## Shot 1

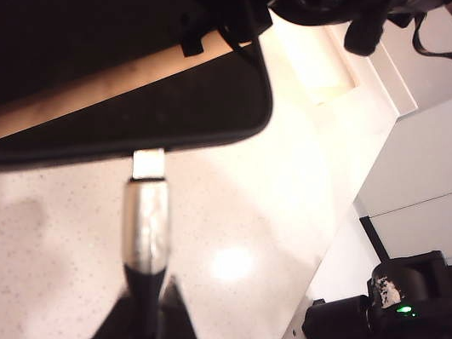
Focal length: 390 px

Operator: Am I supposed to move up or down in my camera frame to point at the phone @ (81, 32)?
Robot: up
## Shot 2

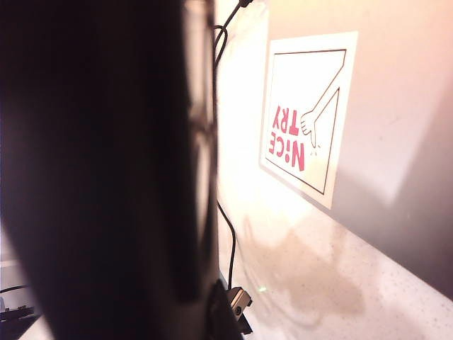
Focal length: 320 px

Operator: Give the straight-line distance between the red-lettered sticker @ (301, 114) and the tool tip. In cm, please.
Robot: 13.4
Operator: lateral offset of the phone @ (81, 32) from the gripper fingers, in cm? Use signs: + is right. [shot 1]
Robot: -1.3
